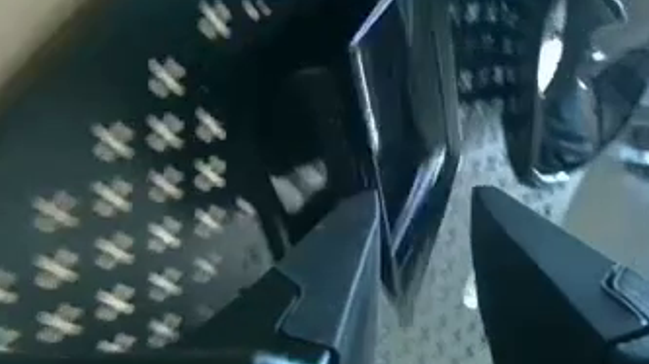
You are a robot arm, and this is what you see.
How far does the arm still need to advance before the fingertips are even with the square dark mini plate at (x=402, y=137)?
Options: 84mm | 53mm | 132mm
53mm
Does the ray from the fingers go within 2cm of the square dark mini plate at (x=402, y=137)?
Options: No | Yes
Yes
